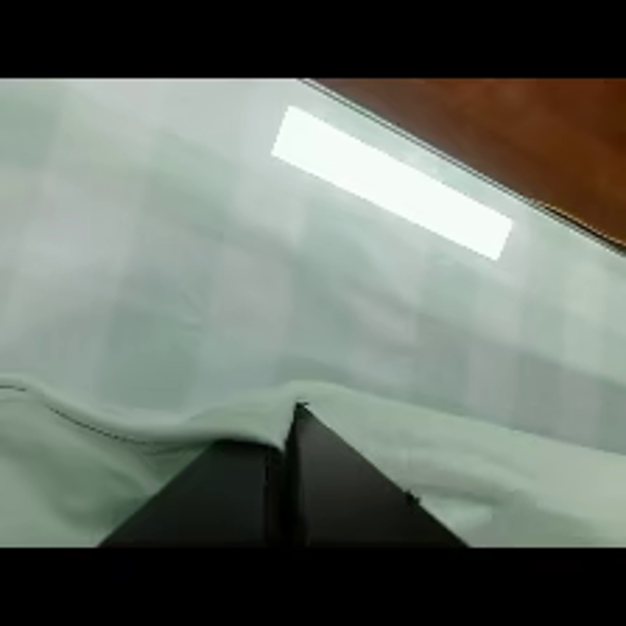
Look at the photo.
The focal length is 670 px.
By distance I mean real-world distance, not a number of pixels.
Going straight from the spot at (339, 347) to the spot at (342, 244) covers 5.1 centimeters.
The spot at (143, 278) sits 27.4 centimeters from the camera.
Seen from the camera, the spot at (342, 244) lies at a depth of 32.9 centimeters.
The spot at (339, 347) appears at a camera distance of 32.0 centimeters.
